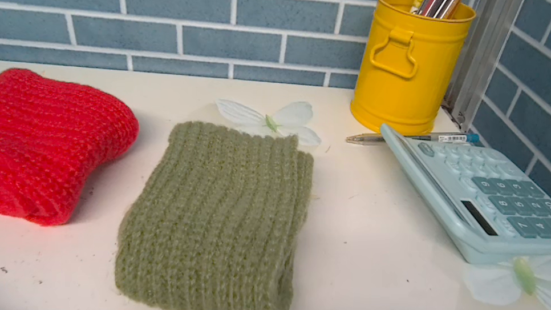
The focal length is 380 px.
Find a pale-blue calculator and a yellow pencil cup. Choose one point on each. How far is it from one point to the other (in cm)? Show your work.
Pale-blue calculator: at (499, 216), depth ≈ 29.2 cm
Yellow pencil cup: at (412, 49), depth ≈ 35.6 cm
Difference across the image ≈ 13.9 cm
Depth difference = 35.6 - 29.2 = 6.4 cm
Total distance = √(difference across the image² + depth difference²) = √(13.9² + 6.4²) = 15.3 cm
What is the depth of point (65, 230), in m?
0.26
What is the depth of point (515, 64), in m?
0.44
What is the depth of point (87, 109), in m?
0.30
